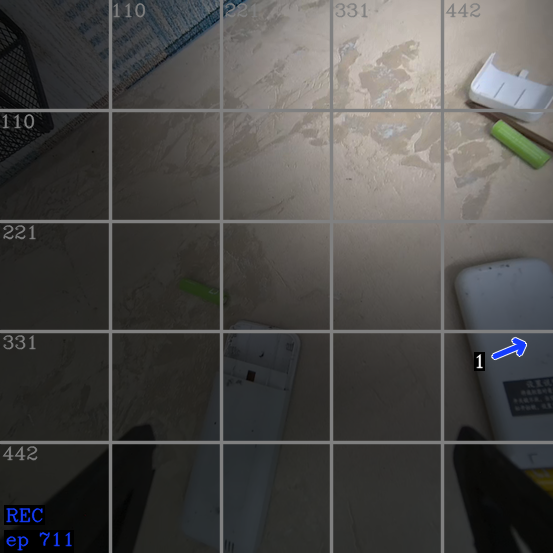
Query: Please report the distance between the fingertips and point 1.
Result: 6.0 in
